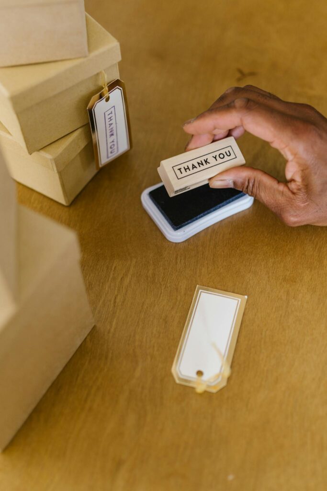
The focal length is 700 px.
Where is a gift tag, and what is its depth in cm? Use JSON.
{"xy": [208, 339], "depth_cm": 50.9}
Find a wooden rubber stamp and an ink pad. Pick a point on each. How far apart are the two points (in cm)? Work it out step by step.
Wooden rubber stamp: at (199, 166), depth ≈ 54.8 cm
Ink pad: at (191, 209), depth ≈ 55.3 cm
Difference in the image plane ≈ 3.4 cm
Depth difference = 55.3 - 54.8 = 0.5 cm
Total distance = √(difference in the image plane² + depth difference²) = √(3.4² + 0.5²) = 3.4 cm
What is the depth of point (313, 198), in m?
0.54
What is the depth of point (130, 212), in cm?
57.2
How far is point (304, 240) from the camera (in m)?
0.56
